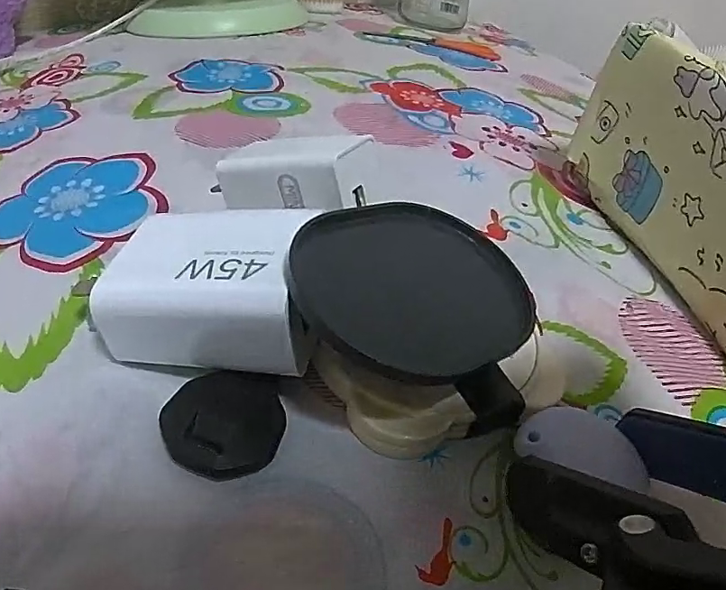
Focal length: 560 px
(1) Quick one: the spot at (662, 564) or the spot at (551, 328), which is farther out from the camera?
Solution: the spot at (551, 328)
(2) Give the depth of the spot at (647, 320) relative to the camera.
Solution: approx. 0.208 metres
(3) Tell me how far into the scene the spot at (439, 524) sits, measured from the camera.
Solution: approx. 0.126 metres
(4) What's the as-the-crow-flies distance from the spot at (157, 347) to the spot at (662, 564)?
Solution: approx. 0.128 metres
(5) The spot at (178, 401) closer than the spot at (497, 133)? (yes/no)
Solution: yes
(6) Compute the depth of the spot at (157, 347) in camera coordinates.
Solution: approx. 0.141 metres
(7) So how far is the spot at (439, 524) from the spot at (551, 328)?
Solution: approx. 0.092 metres
